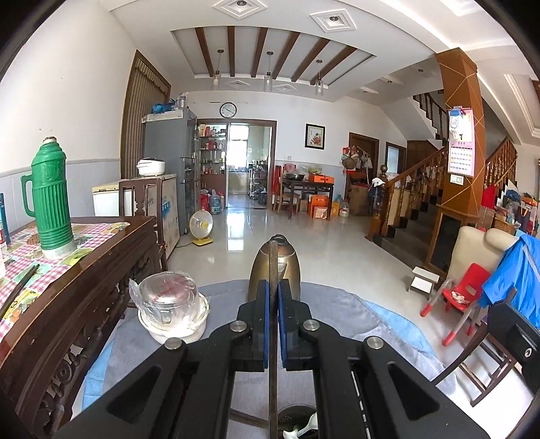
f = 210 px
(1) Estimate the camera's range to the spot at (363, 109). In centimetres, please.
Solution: 419.7
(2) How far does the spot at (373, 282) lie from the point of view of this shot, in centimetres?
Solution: 189.2
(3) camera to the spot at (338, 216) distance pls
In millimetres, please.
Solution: 4355
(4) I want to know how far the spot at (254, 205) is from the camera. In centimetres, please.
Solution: 475.2
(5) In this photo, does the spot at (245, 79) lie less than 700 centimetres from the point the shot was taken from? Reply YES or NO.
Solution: YES
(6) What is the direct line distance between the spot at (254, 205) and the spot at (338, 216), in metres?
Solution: 1.924
